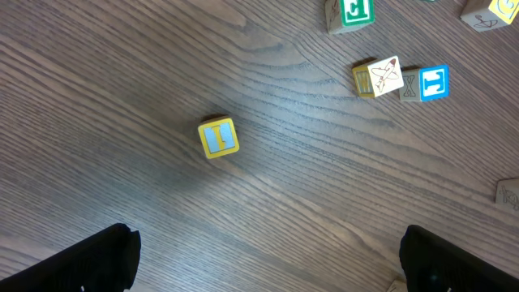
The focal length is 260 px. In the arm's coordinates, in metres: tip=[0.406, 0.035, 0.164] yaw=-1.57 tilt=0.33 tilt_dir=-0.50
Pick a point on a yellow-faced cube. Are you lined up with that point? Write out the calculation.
Yellow-faced cube: pixel (216, 132)
Where the gripper would land: (232, 152)
Error right in the image ≈ -0.014 m
Error up in the image ≈ 0.024 m
Image right, in the arm's axes = (cos(yaw), sin(yaw)) = (cos(-1.57), sin(-1.57)) = (0.001, -1.000)
Image up, in the arm's axes = (-sin(yaw), cos(yaw)) = (1.000, 0.001)
Move = error right × image right + error up × image up = -0.014 × (0.001, -1.000) + 0.024 × (1.000, 0.001) = (0.024, 0.014) m
Goal = tip + move = (0.406, 0.035) + (0.024, 0.014) = (0.430, 0.049) m
Length of the move = √(0.024² + 0.014²) = 0.028 m
Lined up (within 0.02 m)? 0.028 ≥ 0.02, so no
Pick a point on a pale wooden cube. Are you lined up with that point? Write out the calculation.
Pale wooden cube: pixel (507, 193)
Where the gripper would land: (232, 152)
Error right in the image ≈ 0.317 m
Error up in the image ≈ -0.051 m
Image right, in the arm's axes = (cos(yaw), sin(yaw)) = (cos(-1.57), sin(-1.57)) = (0.001, -1.000)
Image up, in the arm's axes = (-sin(yaw), cos(yaw)) = (1.000, 0.001)
Move = error right × image right + error up × image up = 0.317 × (0.001, -1.000) + (-0.051) × (1.000, 0.001) = (-0.051, -0.317) m
Goal = tip + move = (0.406, 0.035) + (-0.051, -0.317) = (0.355, -0.282) m
Length of the move = √((-0.051)² + (-0.317)²) = 0.321 m
Lined up (within 0.02 m)? 0.321 ≥ 0.02, so no
